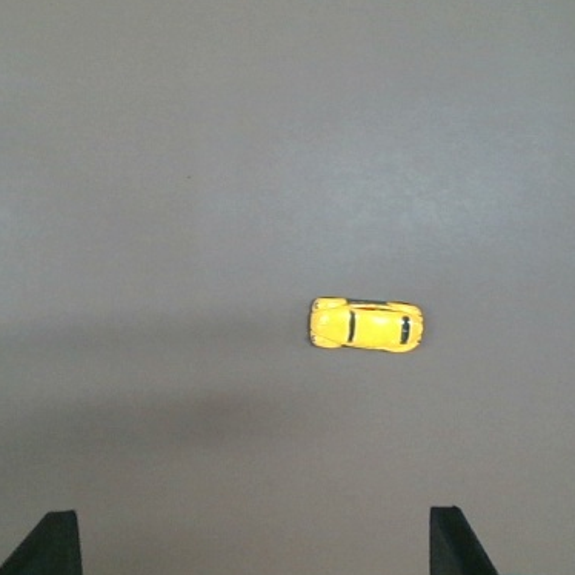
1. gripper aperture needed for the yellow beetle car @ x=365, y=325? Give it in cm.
Approx. 4.3 cm
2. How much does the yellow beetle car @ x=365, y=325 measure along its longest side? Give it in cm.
Approx. 10.7 cm
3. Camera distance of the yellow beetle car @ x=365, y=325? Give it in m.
Approx. 0.543 m
